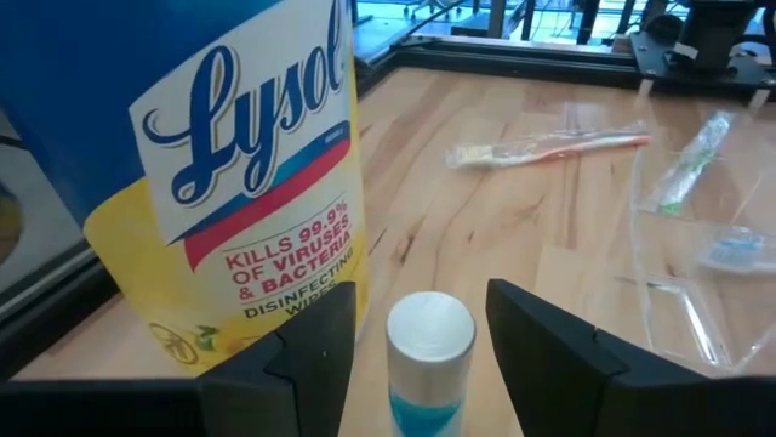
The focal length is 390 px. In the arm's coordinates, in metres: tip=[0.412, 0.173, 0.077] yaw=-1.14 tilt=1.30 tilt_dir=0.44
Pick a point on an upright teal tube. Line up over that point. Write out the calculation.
Upright teal tube: at (427, 365)
Where the gripper would land: (426, 290)
Offset right in the image ≈ -0.002 m
Offset up in the image ≈ -0.023 m
Image right, in the arm's axes = (cos(yaw), sin(yaw)) = (cos(-1.14), sin(-1.14)) = (0.418, -0.909)
Image up, in the arm's axes = (-sin(yaw), cos(yaw)) = (0.909, 0.418)
Move = offset right × image right + offset up × image up = -0.002 × (0.418, -0.909) + (-0.023) × (0.909, 0.418) = (-0.022, -0.008) m
Goal = tip + move = (0.412, 0.173) + (-0.022, -0.008) = (0.390, 0.165) m
Length of the move = √((-0.022)² + (-0.008)²) = 0.023 m
Lined up before the move (within 0.02 m)? 0.023 ≥ 0.02, so no
